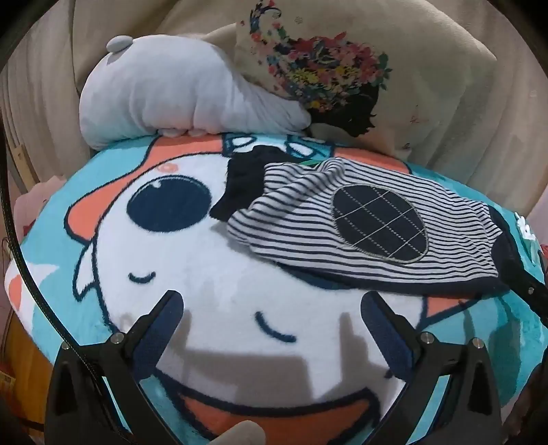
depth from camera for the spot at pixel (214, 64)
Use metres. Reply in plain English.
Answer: The spot at pixel (214, 64) sits 0.220 meters from the camera.
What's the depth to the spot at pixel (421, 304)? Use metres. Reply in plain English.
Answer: Measured from the camera, the spot at pixel (421, 304) is 0.138 meters away.
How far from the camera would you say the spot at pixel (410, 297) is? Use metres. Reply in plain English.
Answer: The estimated depth of the spot at pixel (410, 297) from the camera is 0.143 meters.
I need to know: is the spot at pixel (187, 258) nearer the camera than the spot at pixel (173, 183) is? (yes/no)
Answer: Yes
